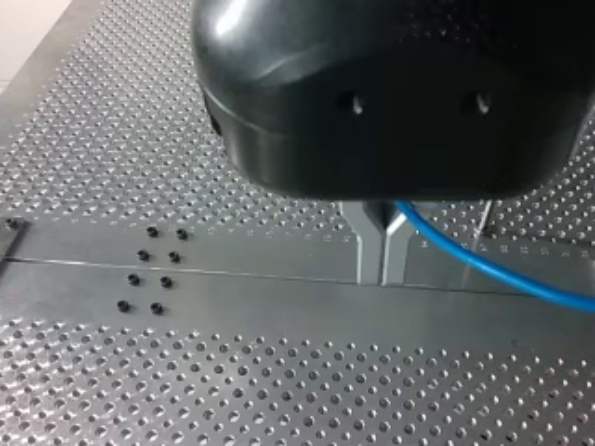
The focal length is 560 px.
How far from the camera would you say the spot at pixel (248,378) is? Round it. 47 cm
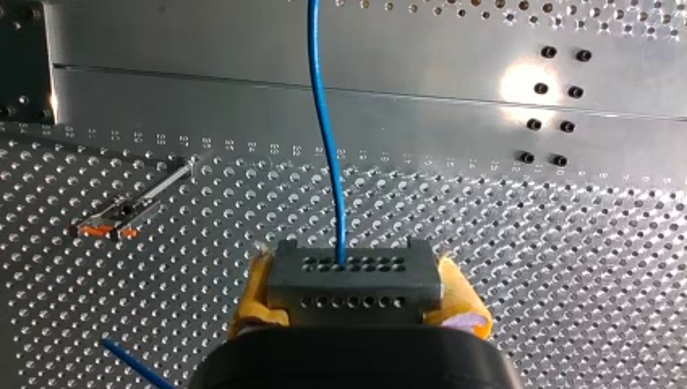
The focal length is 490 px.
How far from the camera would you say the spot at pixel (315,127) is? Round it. 43 cm
